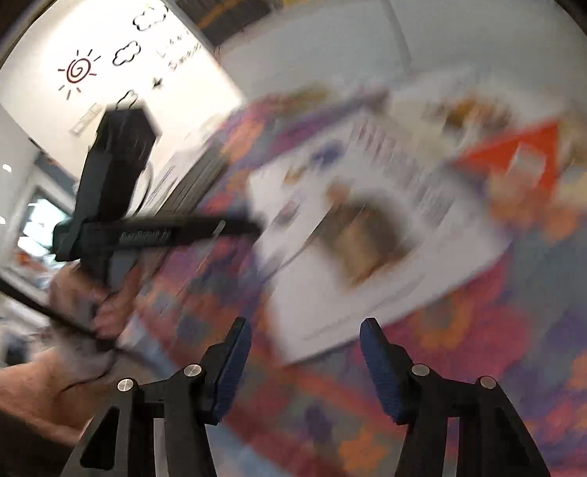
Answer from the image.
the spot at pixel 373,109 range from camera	28 cm
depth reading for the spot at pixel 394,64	34 cm
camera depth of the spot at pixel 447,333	12 cm
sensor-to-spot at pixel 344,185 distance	23 cm
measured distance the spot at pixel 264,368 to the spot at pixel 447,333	13 cm
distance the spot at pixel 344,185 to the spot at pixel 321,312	12 cm
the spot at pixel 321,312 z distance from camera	17 cm
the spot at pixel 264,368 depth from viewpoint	16 cm
